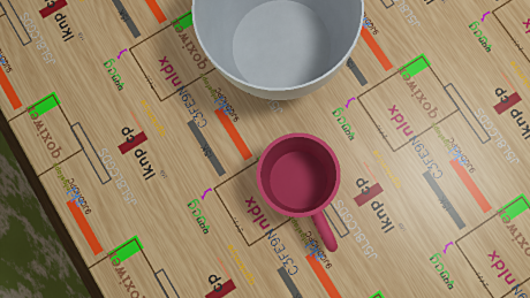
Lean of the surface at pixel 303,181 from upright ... 90°
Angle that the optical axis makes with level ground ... 82°
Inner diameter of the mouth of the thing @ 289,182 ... 64 millimetres
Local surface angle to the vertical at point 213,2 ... 8°
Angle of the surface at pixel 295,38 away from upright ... 90°
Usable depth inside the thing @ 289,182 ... 60 millimetres
